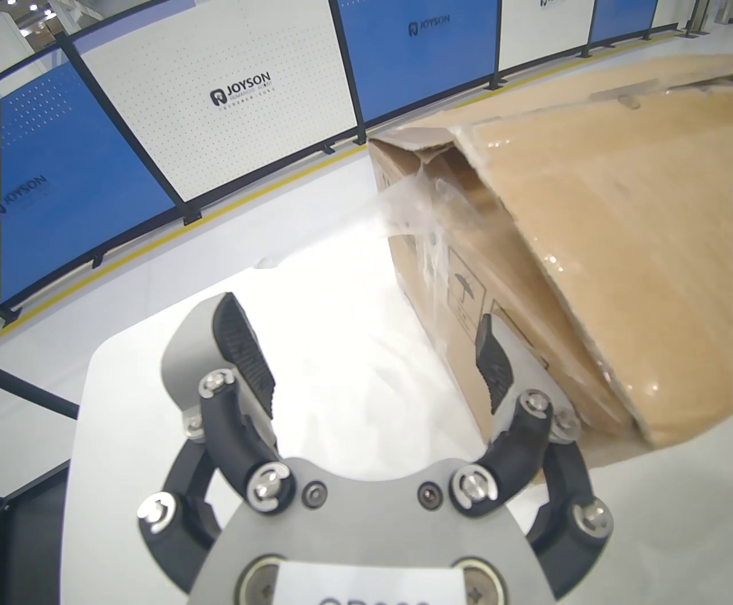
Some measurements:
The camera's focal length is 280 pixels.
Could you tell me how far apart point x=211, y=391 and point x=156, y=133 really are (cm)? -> That's roughly 227.6 cm.
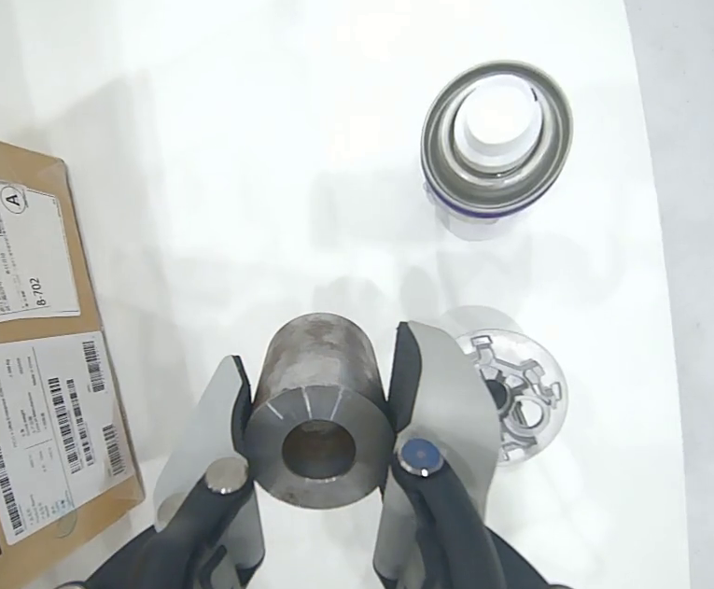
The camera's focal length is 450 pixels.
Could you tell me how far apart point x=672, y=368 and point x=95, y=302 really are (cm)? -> That's roughly 33.1 cm.
